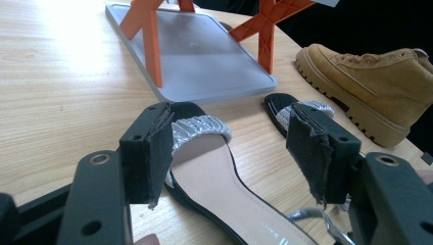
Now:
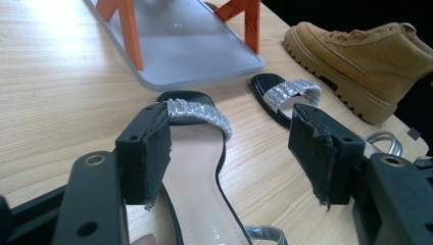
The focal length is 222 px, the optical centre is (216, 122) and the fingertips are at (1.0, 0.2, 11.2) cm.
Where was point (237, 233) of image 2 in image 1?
out of view
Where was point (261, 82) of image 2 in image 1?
[275, 101]
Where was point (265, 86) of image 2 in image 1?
[278, 105]
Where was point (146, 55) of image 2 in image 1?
[165, 72]
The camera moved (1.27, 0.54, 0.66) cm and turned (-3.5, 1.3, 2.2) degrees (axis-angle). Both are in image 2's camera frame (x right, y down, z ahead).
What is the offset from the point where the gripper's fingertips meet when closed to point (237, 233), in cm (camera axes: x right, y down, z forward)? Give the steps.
Same point in image 1: out of view, so can't triangulate
Estimated depth ≈ 15.7 cm
Right of the camera = (x - centre x) × depth / focal length = (237 - 216) × 15.7 / 222 = 1.5 cm
Down from the camera = (y - centre y) × depth / focal length = (233 - 122) × 15.7 / 222 = 7.8 cm
From the fingertips = (right, down, depth) - fingertips = (1.5, 7.8, 15.7) - (1.0, 0.2, 11.2) = (0.5, 7.6, 4.5) cm
Between the fingers? no
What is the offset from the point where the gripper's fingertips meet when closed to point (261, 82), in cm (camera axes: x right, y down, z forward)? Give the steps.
Same point in image 1: (275, 101)
Lens distortion: small
Without the rotation = (275, 101) rotated by (3.5, -1.3, -2.2) degrees = (269, 85)
Shift in x = 269 - 261 = 8 px, too small to triangulate
Estimated depth ≈ 34.9 cm
Right of the camera ≈ 7.2 cm
Down from the camera ≈ -6.4 cm
From the fingertips = (right, down, depth) - fingertips = (7.2, -6.4, 34.9) - (1.0, 0.2, 11.2) = (6.2, -6.6, 23.7) cm
Between the fingers? no
